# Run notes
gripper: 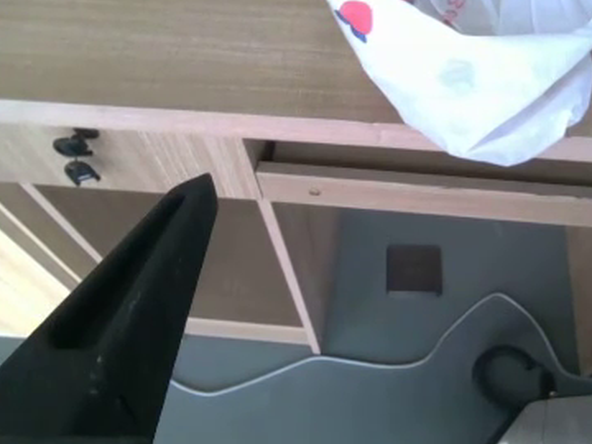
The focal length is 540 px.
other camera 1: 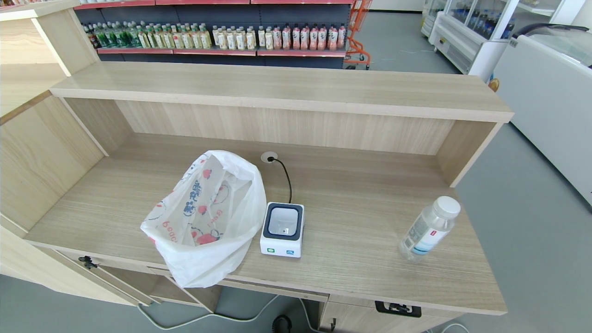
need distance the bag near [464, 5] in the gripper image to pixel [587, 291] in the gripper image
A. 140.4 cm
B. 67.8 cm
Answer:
B. 67.8 cm
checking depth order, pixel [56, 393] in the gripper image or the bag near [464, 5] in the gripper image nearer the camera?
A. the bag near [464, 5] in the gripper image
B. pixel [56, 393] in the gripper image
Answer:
B. pixel [56, 393] in the gripper image
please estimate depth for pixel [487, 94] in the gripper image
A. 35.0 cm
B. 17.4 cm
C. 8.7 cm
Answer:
A. 35.0 cm
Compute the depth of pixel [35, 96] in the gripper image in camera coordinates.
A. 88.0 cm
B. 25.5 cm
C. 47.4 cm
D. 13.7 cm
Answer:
C. 47.4 cm
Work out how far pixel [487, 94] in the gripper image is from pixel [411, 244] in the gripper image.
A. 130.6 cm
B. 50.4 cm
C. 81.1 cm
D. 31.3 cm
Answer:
C. 81.1 cm
